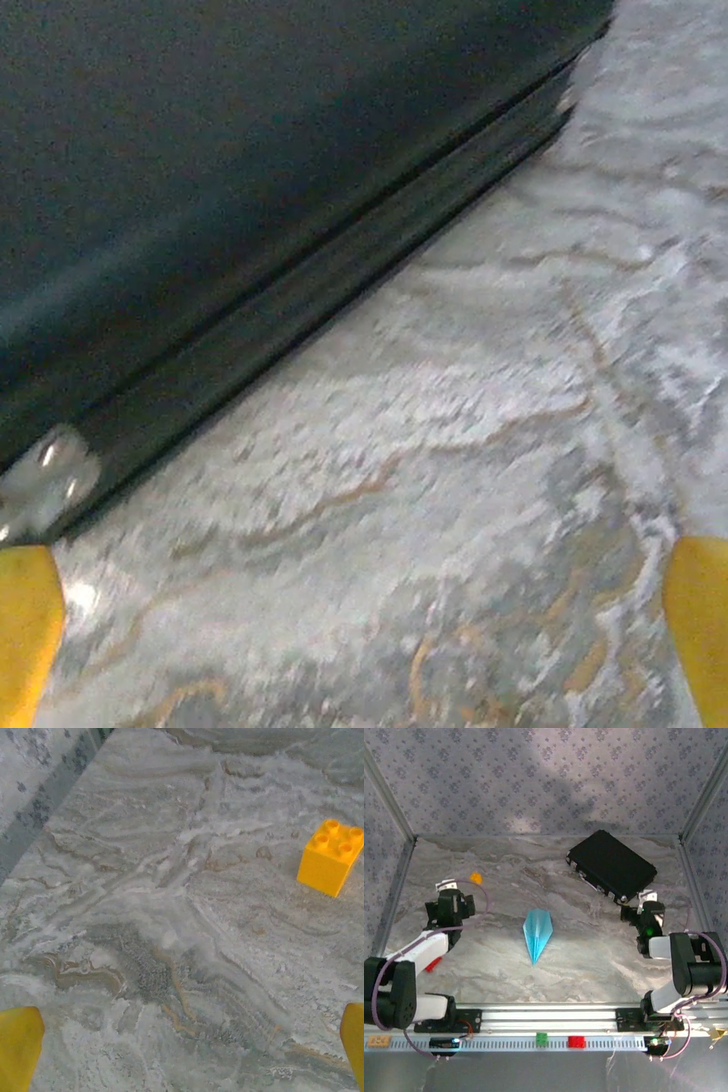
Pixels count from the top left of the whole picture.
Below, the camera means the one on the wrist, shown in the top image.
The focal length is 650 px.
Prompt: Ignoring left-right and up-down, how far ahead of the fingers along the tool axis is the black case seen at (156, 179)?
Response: 39 millimetres

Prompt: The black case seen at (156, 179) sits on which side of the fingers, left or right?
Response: left

